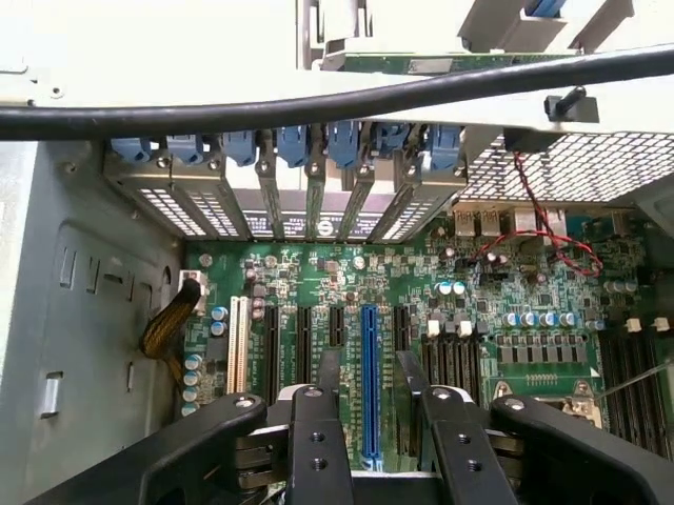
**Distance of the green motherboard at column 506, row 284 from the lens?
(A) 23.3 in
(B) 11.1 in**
B

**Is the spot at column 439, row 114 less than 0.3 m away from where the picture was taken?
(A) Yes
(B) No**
A

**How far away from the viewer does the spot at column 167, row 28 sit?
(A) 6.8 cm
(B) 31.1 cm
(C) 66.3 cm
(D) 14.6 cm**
B

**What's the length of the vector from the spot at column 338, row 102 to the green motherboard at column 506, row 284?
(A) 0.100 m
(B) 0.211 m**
B

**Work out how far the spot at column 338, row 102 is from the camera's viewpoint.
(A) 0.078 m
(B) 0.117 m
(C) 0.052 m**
B

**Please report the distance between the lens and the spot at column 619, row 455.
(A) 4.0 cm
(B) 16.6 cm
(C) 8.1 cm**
C

